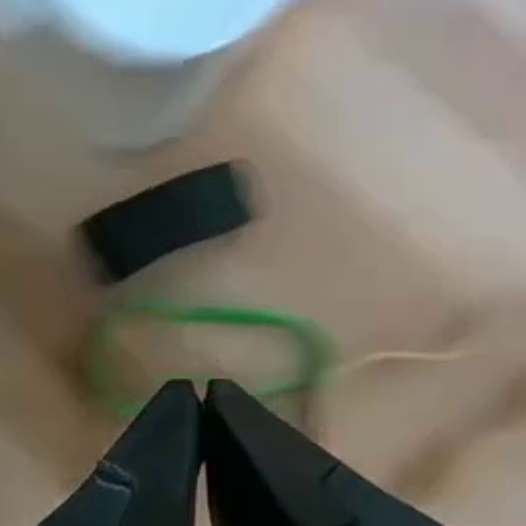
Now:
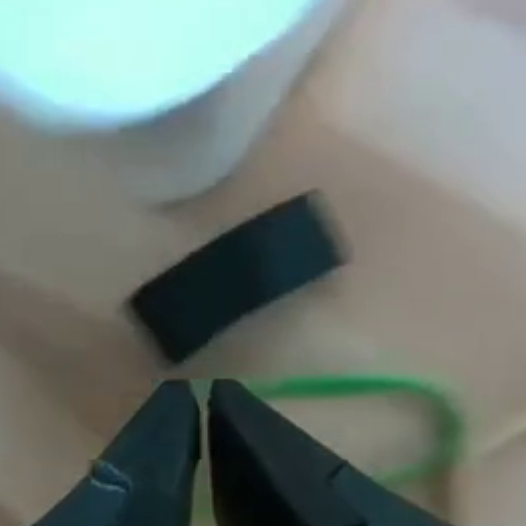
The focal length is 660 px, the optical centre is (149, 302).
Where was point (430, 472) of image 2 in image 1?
[300, 390]
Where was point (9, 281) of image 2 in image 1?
out of view
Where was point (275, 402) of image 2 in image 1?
[187, 324]
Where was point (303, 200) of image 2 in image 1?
[227, 166]
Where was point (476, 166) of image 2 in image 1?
[357, 163]
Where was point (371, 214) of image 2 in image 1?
[278, 187]
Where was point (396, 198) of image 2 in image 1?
[297, 177]
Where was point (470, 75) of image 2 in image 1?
[360, 94]
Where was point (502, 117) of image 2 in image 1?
[379, 130]
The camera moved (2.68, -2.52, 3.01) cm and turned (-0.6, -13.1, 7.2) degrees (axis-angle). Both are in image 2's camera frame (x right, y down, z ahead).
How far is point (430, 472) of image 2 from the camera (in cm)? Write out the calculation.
Same point in image 1: (300, 390)
Lens distortion: small
With the camera's turn undone = (300, 390) rotated by (0.6, 13.1, -7.2) degrees = (481, 359)
Shift in y = 359 - 472 = -113 px
Pixels from centre = 359 - 302 = 57 px
Depth = (focal length * move down - pixels from centre * move ahead) / shift = (660 * (-2.52) - 57 * 3.01) / (-113) = (-1663.2 - 171.57) / (-113) = -1834.77 / (-113) = 16.2 cm
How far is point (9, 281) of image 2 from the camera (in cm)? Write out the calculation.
Same point in image 1: out of view, so can't triangulate
Estimated depth: about 18.1 cm
